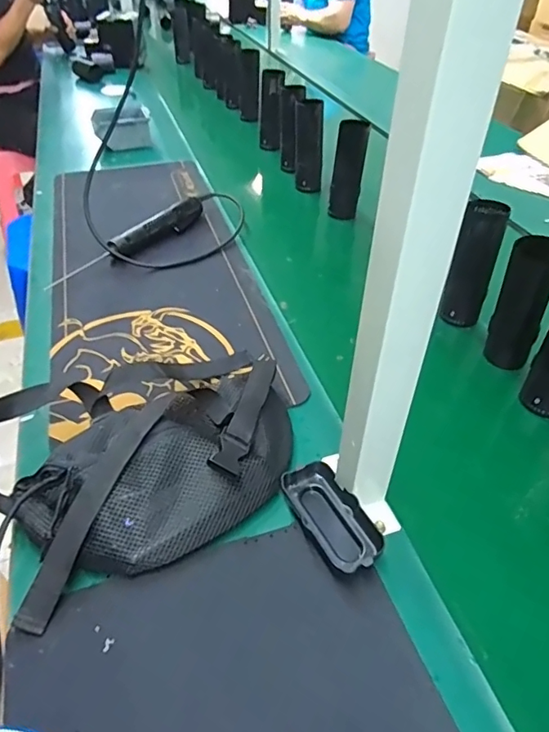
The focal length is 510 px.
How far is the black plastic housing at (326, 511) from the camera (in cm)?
46.7
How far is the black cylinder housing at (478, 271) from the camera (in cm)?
69.8
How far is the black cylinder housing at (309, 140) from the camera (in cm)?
103.1
